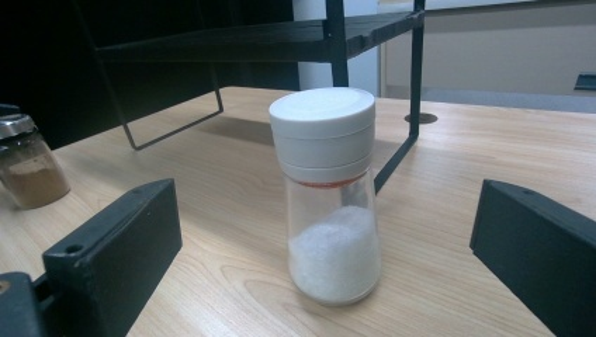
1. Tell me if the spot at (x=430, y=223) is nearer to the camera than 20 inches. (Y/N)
Y
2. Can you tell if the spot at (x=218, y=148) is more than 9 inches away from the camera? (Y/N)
Y
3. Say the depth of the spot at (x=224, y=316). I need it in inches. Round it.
Roughly 8 inches
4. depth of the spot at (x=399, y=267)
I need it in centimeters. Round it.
Roughly 23 centimeters
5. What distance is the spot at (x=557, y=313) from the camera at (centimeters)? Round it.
Roughly 7 centimeters
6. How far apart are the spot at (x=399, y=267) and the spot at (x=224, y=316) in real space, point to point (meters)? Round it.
Roughly 0.13 meters
